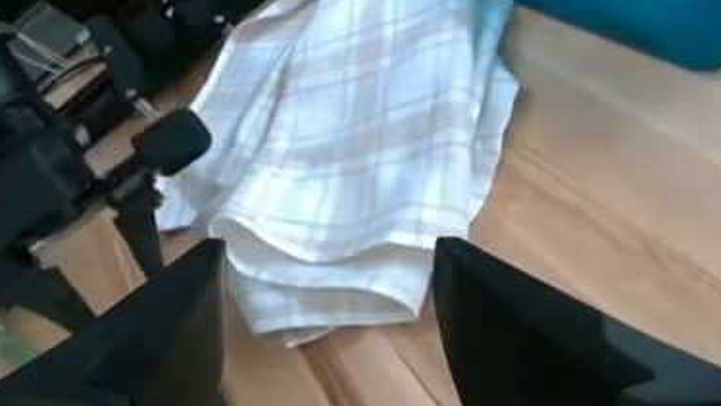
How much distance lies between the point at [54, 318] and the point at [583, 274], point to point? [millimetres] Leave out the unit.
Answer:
273
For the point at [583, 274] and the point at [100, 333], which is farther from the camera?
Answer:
point at [583, 274]
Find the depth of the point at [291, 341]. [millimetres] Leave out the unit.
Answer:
357
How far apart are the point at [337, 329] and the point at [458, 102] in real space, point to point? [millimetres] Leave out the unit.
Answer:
145
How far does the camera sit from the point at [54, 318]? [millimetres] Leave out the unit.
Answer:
324
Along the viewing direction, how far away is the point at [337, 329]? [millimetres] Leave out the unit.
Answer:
356
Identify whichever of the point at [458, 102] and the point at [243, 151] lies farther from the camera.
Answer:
point at [243, 151]
